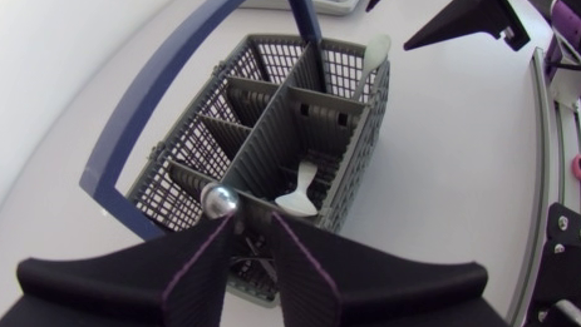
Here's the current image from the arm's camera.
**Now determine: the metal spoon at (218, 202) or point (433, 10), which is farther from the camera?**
point (433, 10)

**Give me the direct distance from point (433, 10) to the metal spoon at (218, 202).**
about 0.508m

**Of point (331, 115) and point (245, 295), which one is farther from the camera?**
point (331, 115)

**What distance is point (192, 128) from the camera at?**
about 0.245m

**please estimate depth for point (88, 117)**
about 0.480m

